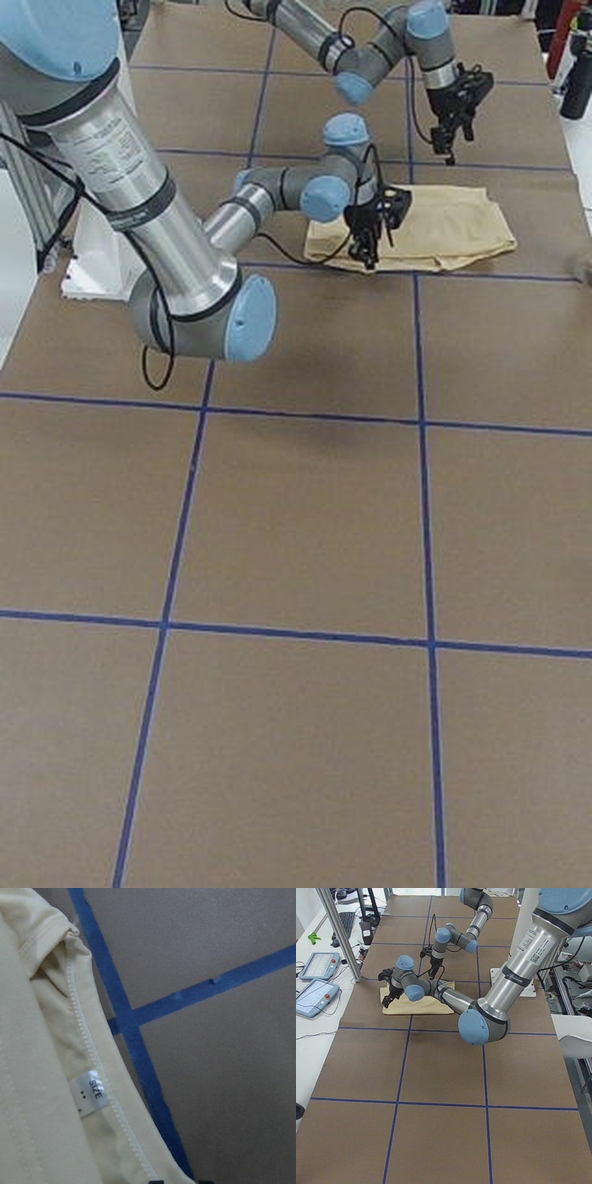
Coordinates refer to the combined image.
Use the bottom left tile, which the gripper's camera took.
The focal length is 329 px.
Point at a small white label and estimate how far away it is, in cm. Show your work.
Location: (89, 1093)
Opposite edges: (82, 1075), (95, 1111)
Apparent size = √((95 − 82)² + (1111 − 1075)²) = 38 px
Physical size ≈ 2.0 cm
Depth = focal length × physical size ÷ apparent size = 329 × 2.0 ÷ 38 = 17.3 cm
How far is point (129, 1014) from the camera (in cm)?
18.7
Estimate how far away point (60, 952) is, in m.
0.197
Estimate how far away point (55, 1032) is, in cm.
18.8
